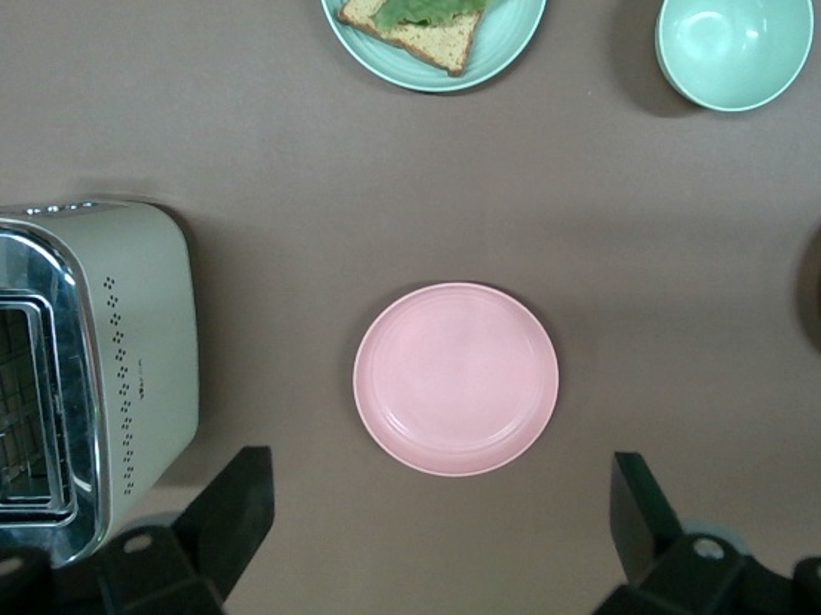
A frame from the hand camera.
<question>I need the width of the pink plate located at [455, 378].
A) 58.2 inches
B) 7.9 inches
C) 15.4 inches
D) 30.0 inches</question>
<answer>B)</answer>
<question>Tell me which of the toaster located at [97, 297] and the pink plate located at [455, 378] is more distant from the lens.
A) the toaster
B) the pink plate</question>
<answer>B)</answer>
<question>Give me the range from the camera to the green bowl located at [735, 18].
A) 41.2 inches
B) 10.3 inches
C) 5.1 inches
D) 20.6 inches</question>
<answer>D)</answer>
